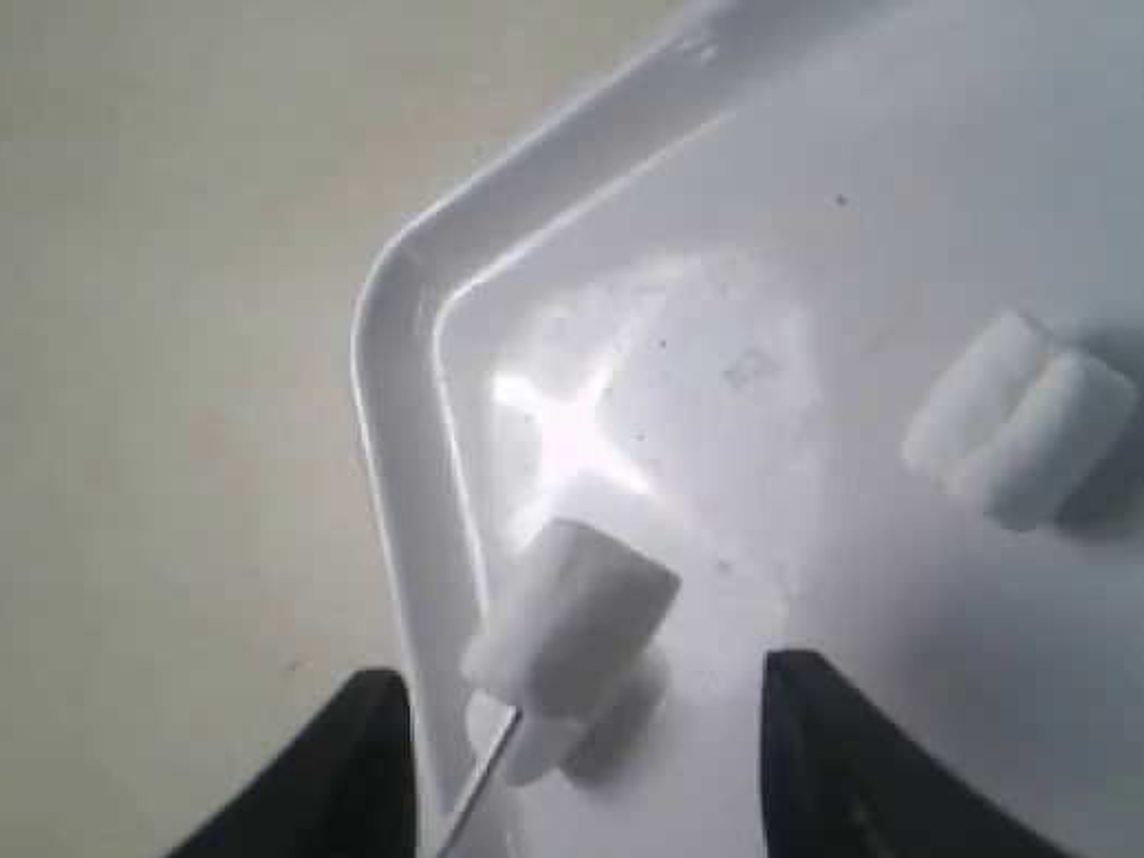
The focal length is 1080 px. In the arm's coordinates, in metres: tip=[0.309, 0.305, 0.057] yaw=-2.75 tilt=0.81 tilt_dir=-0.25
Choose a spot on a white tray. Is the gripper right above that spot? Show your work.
White tray: pixel (673, 329)
Where the gripper would land: (849, 697)
Offset right in the image ≈ -0.036 m
Offset up in the image ≈ 0.063 m
Image right, in the arm's axes = (cos(yaw), sin(yaw)) = (cos(-2.75), sin(-2.75)) = (-0.924, -0.382)
Image up, in the arm's axes = (-sin(yaw), cos(yaw)) = (0.382, -0.924)
Move = offset right × image right + offset up × image up = -0.036 × (-0.924, -0.382) + 0.063 × (0.382, -0.924) = (0.057, -0.044) m
Goal = tip + move = (0.309, 0.305) + (0.057, -0.044) = (0.366, 0.261) m
Length of the move = √(0.057² + (-0.044)²) = 0.072 m
Lined up (within 0.02 m)? 0.072 ≥ 0.02, so no
